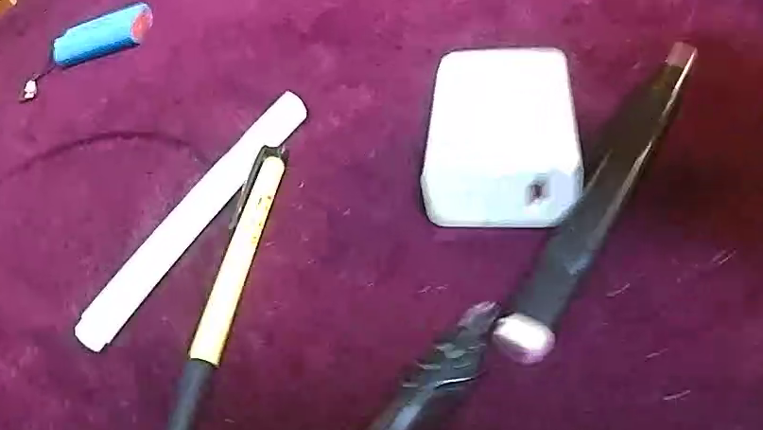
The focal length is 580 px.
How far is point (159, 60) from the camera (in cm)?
29.5
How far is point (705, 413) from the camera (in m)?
0.14
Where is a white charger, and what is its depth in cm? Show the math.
Location: (503, 162)
Endpoints: (427, 137), (578, 137)
Size in the image = 578 - 427 = 151 px
Real size: about 4.6 cm
Distance = focal length * real size / size in the image = 580 * 4.6 / 151 = 17.7 cm
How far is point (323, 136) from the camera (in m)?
0.22
